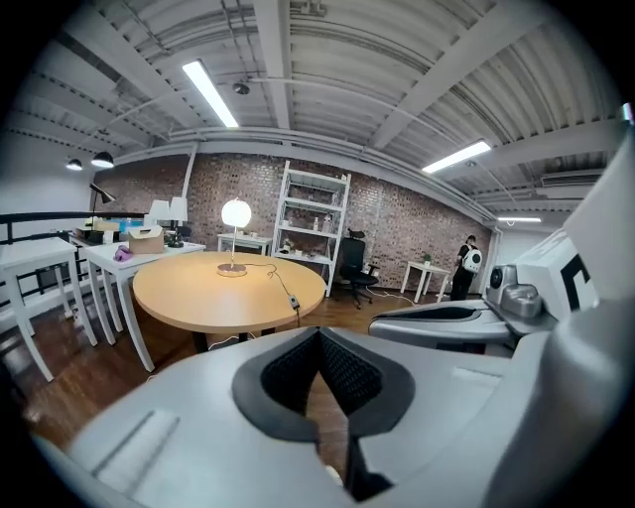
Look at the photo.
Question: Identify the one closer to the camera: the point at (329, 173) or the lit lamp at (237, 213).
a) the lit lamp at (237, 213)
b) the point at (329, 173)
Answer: a

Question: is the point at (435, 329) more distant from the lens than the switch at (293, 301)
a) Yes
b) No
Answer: b

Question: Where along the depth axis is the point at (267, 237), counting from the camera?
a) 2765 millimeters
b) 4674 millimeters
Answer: a

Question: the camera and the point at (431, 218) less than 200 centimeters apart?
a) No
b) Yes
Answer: a

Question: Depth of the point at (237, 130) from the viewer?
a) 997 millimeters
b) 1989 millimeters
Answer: b

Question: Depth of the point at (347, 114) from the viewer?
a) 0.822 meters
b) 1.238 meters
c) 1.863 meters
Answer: c

